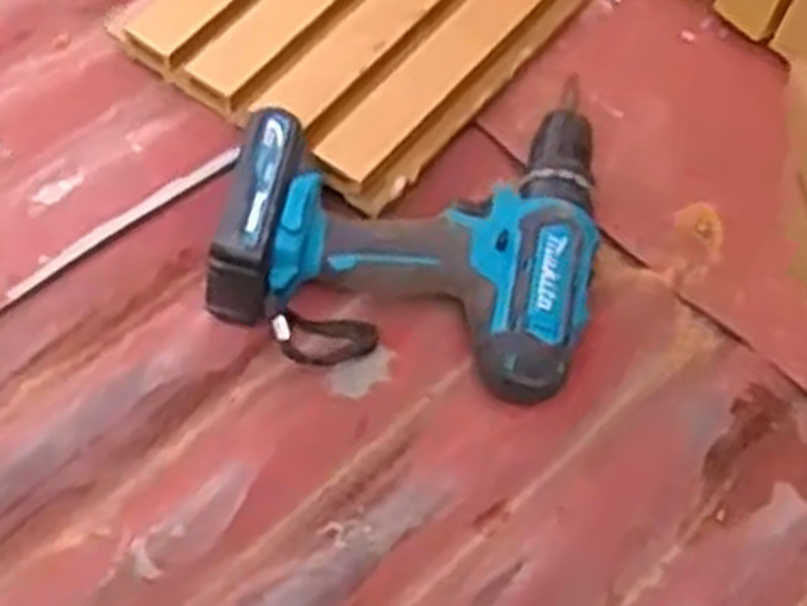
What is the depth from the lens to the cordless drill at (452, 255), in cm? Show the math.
Opposite edges: (207, 253), (598, 253)
True span across the line of sight ≈ 23.0 cm
Span in the image = 598 − 207 = 391 px
Focal length ≈ 1220 px
Depth = focal length × true span / span in the image = 1220 × 23.0 / 391 = 71.8 cm
